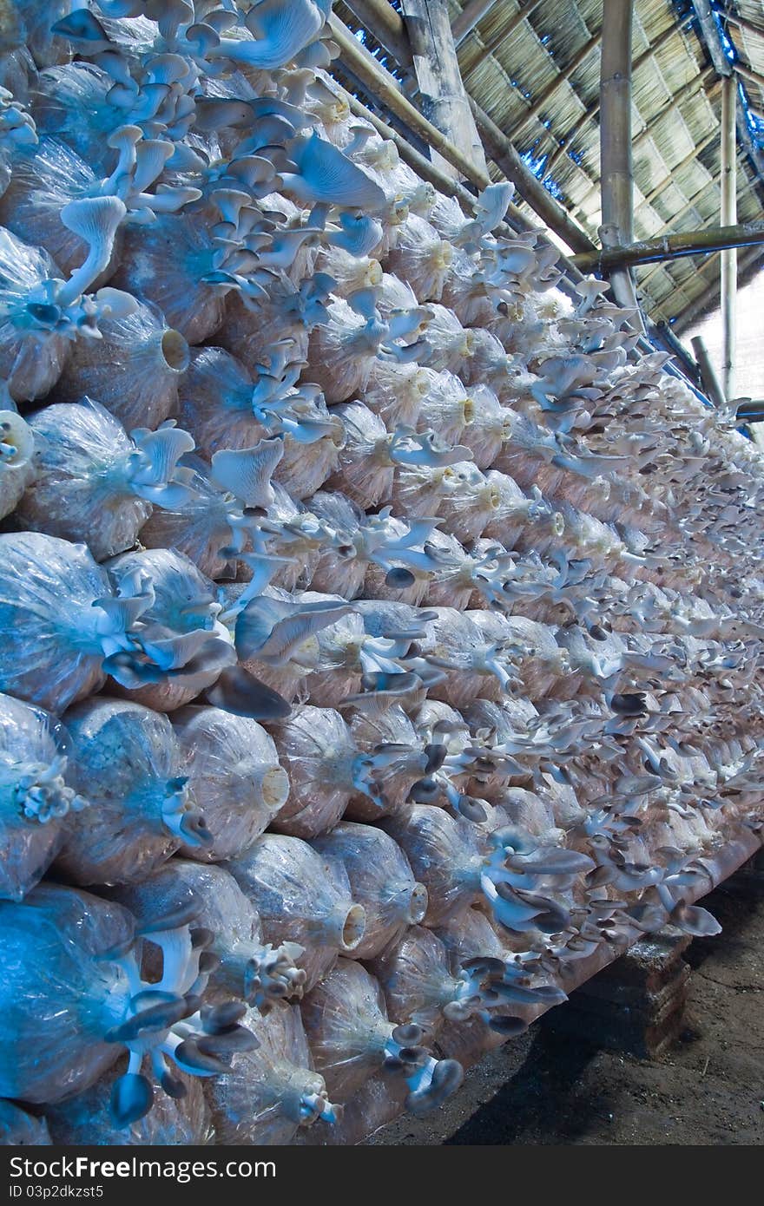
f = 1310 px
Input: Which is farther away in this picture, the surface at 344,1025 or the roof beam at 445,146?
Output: roof beam at 445,146
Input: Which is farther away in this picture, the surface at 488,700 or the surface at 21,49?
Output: surface at 488,700
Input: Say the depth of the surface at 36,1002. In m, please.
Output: 1.65
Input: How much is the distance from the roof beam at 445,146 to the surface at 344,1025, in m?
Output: 2.39
